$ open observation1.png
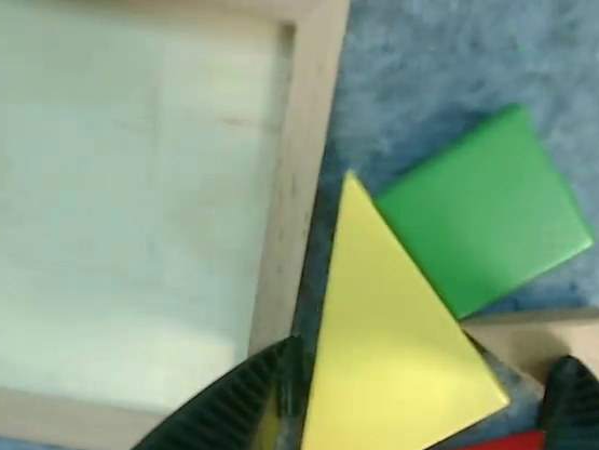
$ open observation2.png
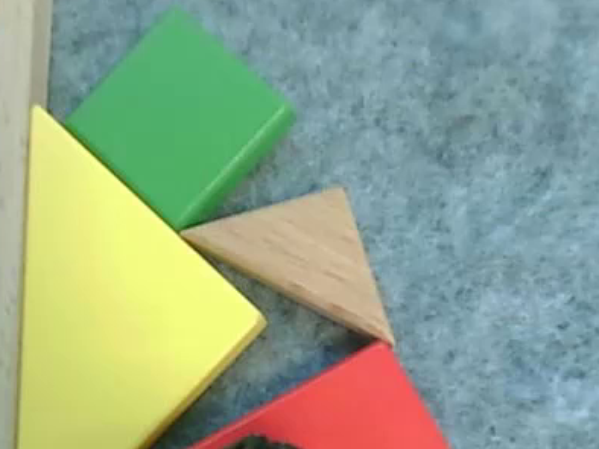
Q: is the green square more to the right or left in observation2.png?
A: Left.
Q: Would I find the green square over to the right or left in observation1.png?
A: Right.
